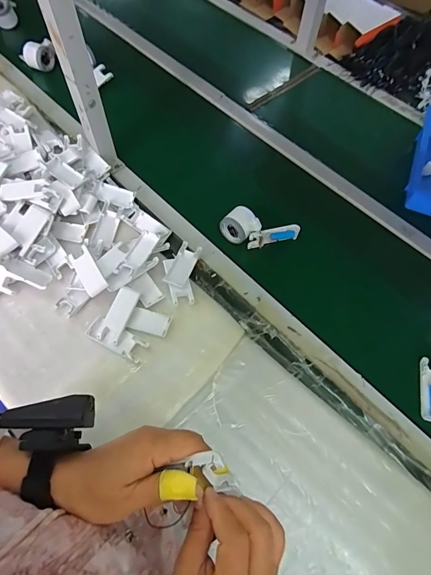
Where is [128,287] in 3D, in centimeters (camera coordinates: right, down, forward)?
(-15.5, 0.0, 61.9)

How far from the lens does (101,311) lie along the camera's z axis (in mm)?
599

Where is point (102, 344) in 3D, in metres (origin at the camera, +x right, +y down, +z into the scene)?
(-0.188, 0.095, 0.578)

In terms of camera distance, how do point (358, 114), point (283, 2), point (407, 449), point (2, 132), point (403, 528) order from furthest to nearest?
point (283, 2), point (358, 114), point (2, 132), point (407, 449), point (403, 528)

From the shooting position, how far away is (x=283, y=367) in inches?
22.94

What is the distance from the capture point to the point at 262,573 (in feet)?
0.824

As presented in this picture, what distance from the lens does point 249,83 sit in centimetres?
111.0

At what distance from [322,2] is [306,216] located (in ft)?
2.009

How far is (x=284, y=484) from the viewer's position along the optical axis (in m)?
0.505

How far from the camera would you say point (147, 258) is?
0.638m

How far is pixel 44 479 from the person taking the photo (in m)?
0.278

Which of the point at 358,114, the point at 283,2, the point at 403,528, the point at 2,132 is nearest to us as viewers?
the point at 403,528

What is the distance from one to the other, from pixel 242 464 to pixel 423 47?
122.3cm

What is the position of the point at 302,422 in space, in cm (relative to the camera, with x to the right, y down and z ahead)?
(13.6, 21.1, 54.1)

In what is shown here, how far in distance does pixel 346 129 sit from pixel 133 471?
97.3cm

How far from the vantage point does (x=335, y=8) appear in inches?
38.93

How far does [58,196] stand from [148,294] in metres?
0.266

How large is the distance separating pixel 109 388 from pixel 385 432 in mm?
439

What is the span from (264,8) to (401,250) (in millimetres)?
936

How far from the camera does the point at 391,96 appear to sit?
0.937 meters

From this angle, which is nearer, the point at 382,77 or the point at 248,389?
the point at 248,389

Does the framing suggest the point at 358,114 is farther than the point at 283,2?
No
